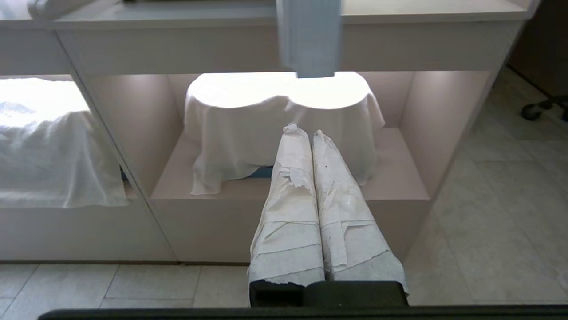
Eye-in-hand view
<question>I need to know which is nearer the camera, pixel (x=216, y=219) or pixel (x=222, y=273).</question>
<answer>pixel (x=216, y=219)</answer>
<question>Camera distance of pixel (x=411, y=236)? Give it in cm. Round it. Digits only.</question>
<answer>95</answer>
<question>Relative to the camera, is pixel (x=444, y=24) nearer than pixel (x=123, y=241)? (yes/no)</question>
<answer>Yes</answer>
<question>What distance separates pixel (x=241, y=182) from the camera? Give it in cm. Round it. Digits only.</question>
<answer>90</answer>
